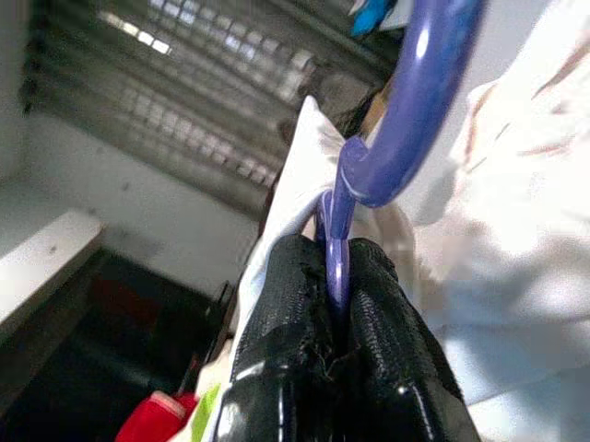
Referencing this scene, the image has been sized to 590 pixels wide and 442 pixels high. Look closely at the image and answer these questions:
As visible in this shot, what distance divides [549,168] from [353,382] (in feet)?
0.672

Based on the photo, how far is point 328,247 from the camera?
78 mm

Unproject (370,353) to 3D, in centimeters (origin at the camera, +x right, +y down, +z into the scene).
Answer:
(1.2, 2.2, 6.1)

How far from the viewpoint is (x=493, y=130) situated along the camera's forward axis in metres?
0.300

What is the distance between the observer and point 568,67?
0.809ft

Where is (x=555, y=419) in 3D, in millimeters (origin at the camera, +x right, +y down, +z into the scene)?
(89, 70, 128)

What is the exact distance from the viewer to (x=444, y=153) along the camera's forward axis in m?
0.400

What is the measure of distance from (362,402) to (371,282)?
22 millimetres

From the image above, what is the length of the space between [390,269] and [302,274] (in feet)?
0.070

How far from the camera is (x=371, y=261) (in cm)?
7.8

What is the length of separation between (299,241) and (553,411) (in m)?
0.118

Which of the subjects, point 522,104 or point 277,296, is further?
point 522,104

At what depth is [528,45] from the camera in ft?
1.038

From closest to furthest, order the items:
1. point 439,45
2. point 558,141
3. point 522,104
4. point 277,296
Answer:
point 439,45, point 277,296, point 558,141, point 522,104

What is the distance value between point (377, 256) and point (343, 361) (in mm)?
26

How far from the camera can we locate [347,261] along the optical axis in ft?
0.249

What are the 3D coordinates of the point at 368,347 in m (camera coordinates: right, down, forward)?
(0.012, 0.022, 0.062)

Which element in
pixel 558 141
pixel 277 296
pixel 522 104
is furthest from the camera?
pixel 522 104

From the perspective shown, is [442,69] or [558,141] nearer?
[442,69]

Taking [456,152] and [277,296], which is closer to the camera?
[277,296]

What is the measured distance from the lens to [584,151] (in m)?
0.187

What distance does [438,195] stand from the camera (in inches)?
14.68

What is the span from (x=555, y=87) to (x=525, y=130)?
0.114 feet
